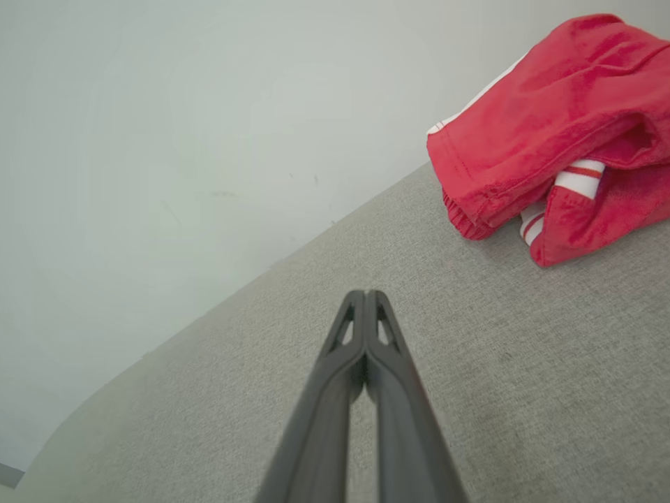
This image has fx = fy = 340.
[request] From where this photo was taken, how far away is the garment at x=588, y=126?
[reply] 144 millimeters
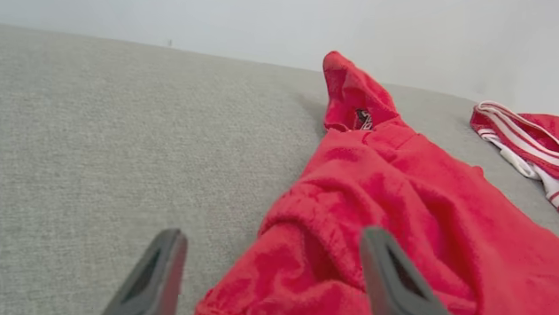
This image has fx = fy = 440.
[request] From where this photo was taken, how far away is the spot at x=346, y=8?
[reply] 671 millimeters
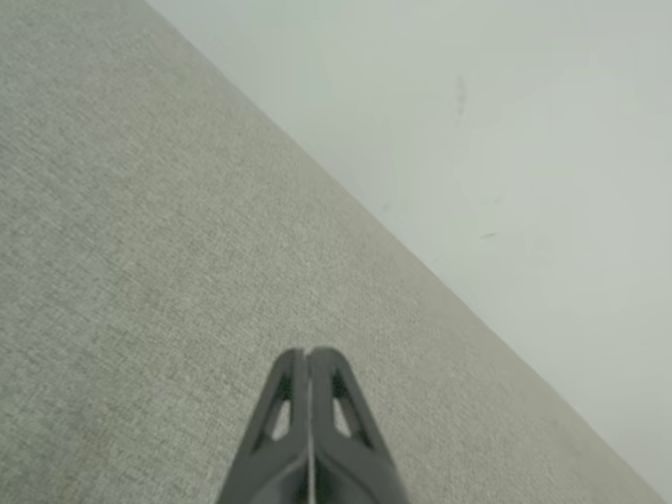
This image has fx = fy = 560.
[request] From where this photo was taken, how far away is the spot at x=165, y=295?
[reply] 190 millimeters
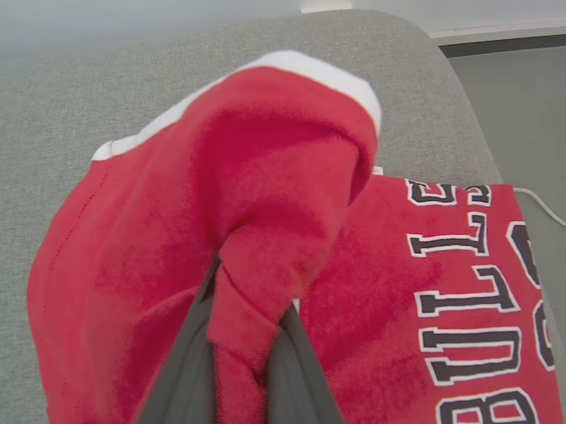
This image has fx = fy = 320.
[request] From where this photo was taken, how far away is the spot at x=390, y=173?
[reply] 240 millimeters
